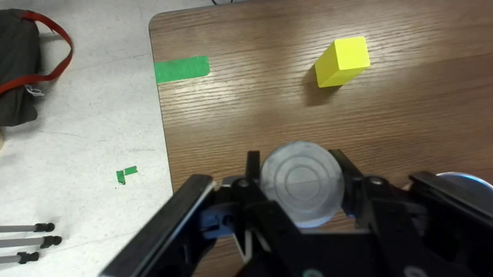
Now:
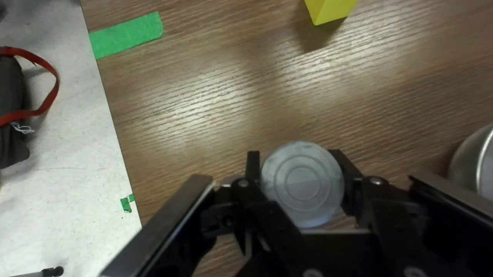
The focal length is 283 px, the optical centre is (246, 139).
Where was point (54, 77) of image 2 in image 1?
[69, 46]
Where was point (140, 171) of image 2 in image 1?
[179, 171]
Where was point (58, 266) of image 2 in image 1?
[50, 222]
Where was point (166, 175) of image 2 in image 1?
hidden
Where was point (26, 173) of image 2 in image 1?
[30, 133]
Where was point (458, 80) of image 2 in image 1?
[410, 145]
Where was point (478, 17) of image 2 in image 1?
[432, 103]
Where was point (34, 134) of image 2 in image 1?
[42, 97]
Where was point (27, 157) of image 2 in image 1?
[34, 118]
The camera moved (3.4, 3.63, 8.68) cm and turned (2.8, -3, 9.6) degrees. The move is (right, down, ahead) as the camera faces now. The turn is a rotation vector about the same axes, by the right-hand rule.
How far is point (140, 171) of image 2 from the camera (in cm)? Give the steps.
Match in image 1: (179, 171)
Lens distortion: small
Without the rotation = (179, 171) rotated by (-2.8, 3, -9.6) degrees = (201, 194)
Parallax in x = 201 − 140 = 61 px
Pixels from centre = 201 − 246 = -45 px
Depth = (focal length × move right − pixels from centre × move ahead) / parallax = (283 × 3.4 − (-45) × 8.68) / 61 = (962.2 − (-390.6)) / 61 = 1352.8 / 61 = 22.2 cm
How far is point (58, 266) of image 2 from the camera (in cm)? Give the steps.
Match in image 1: (50, 222)
Lens distortion: small
Without the rotation = (50, 222) rotated by (-2.8, 3, -9.6) degrees = (85, 264)
Parallax in x = 85 − 58 = 27 px
Pixels from centre = 85 − 246 = -161 px
Depth = (focal length × move right − pixels from centre × move ahead) / parallax = (283 × 3.4 − (-161) × 8.68) / 27 = (962.2 − (-1397.48)) / 27 = 2359.68 / 27 = 87.4 cm
